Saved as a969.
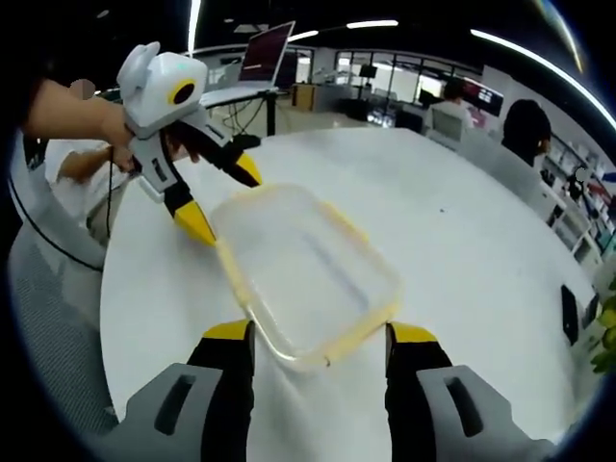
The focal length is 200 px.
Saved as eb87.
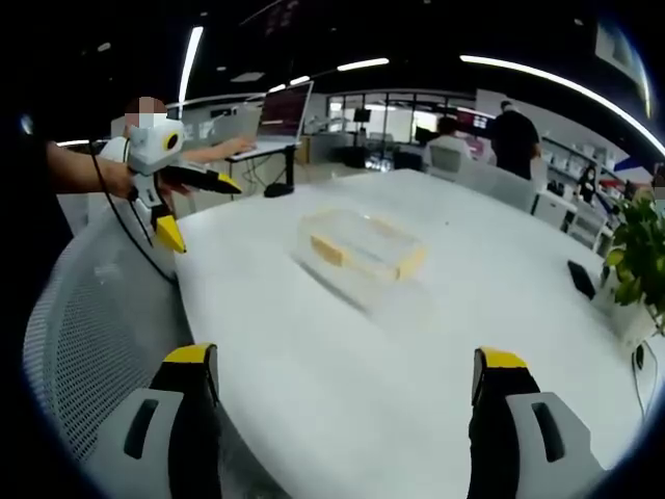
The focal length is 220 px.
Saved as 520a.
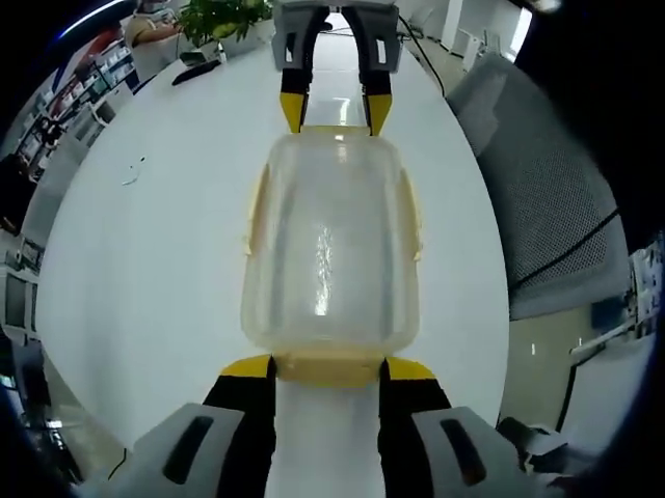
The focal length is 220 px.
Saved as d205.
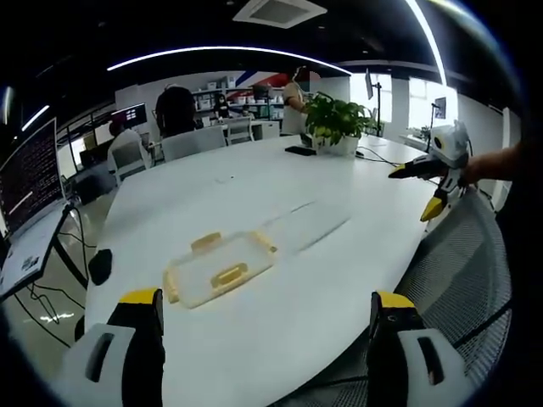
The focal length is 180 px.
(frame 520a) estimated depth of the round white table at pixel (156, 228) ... 22.2cm
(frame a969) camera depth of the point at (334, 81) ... 416.6cm
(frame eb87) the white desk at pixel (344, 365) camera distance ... 20.8cm
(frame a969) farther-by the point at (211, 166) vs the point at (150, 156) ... 28.1cm
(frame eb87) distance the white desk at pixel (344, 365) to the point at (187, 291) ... 25.9cm
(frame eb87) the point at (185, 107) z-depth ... 357.6cm
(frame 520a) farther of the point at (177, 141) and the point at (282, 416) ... the point at (177, 141)
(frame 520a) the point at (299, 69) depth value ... 12.1cm
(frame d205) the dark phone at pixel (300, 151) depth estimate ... 87.9cm
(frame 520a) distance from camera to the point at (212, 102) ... 31.9cm
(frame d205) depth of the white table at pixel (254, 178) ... 61.0cm
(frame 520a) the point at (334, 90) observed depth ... 30.9cm
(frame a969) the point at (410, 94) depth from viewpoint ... 376.4cm
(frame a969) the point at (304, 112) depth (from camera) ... 427.9cm
